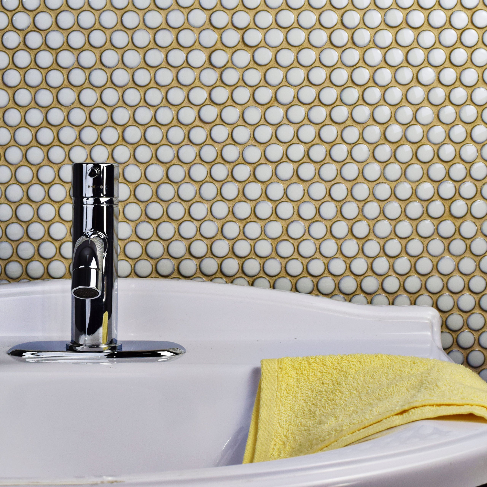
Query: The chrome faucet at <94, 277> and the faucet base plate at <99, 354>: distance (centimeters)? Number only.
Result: 7.0
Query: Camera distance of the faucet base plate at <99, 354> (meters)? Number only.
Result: 0.640
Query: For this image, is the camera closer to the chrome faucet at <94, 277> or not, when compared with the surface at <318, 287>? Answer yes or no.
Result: Yes
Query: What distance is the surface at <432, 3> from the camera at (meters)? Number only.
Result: 0.717
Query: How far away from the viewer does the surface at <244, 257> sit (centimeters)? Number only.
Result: 73.5
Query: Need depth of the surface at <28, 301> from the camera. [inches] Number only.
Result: 27.6
